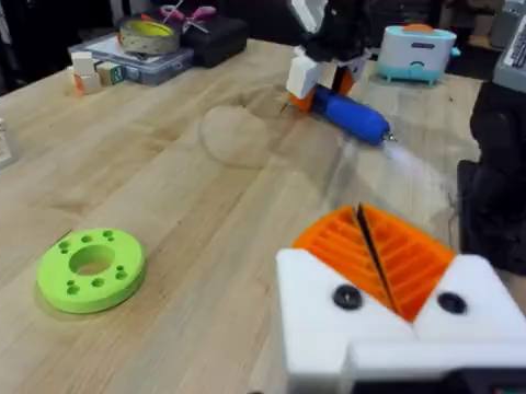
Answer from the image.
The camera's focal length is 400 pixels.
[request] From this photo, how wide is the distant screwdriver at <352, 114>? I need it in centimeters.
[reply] roughly 4.4 centimeters
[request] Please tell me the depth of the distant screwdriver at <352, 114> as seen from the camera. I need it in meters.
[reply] roughly 0.583 meters
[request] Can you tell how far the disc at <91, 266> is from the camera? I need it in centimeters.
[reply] roughly 36.5 centimeters
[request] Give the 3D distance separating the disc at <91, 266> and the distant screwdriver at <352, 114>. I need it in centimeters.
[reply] roughly 40.7 centimeters
